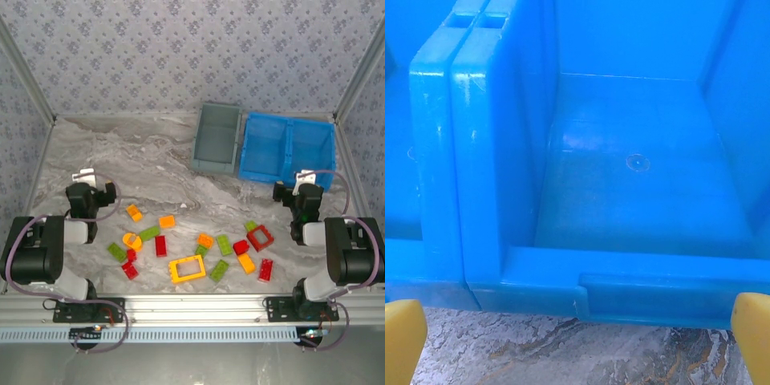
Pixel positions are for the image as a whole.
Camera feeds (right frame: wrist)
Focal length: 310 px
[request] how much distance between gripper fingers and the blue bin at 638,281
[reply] 2.6 cm
